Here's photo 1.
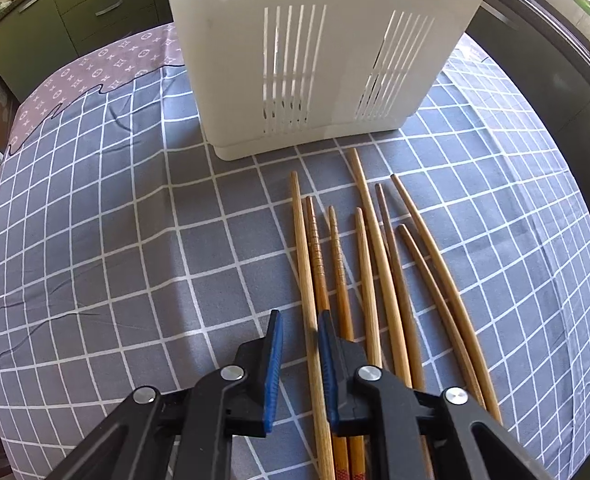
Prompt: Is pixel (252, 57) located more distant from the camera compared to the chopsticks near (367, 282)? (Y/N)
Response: N

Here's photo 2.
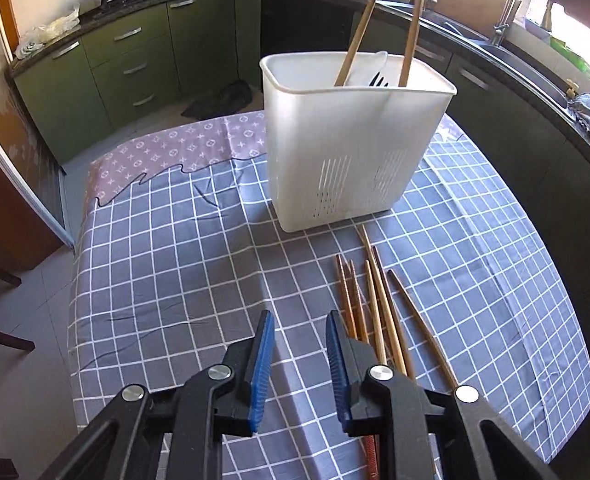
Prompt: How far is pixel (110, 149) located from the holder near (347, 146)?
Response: 1730 mm

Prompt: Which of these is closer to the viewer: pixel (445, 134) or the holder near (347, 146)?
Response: The holder near (347, 146)

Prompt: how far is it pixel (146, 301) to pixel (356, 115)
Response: 235 mm

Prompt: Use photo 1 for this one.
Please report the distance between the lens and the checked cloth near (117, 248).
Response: 139 mm

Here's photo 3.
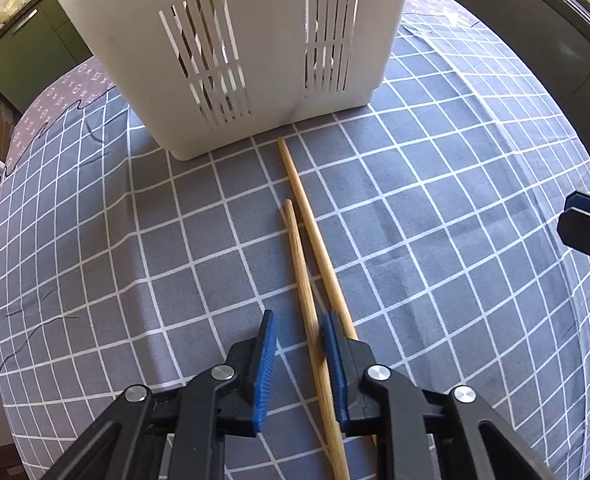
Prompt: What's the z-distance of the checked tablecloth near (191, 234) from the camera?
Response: 143 mm

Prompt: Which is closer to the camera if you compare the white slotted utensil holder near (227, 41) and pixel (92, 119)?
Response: The white slotted utensil holder near (227, 41)

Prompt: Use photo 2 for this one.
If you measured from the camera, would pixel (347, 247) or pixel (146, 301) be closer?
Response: Pixel (146, 301)

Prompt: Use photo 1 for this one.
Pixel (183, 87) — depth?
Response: 182 mm

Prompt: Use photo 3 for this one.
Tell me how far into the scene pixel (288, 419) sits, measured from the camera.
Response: 114 mm

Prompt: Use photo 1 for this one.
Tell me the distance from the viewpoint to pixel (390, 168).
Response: 169 mm

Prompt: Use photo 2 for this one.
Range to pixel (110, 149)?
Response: 1389 mm

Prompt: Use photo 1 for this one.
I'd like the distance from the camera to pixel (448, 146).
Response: 182 mm

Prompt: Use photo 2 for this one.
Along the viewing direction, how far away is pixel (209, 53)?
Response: 1379 mm

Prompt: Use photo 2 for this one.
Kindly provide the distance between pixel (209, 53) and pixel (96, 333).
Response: 1719 mm

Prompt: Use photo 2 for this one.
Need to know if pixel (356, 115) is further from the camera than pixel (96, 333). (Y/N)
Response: N

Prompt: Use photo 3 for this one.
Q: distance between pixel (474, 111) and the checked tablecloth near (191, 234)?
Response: 210 mm

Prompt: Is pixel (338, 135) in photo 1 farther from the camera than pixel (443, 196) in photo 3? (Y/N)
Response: Y

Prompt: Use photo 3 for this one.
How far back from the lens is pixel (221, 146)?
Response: 156 mm

